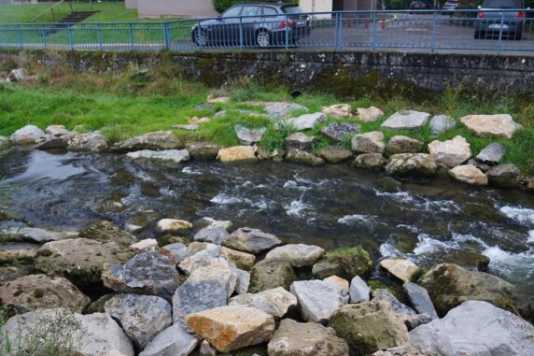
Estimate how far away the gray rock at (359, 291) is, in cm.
634.0
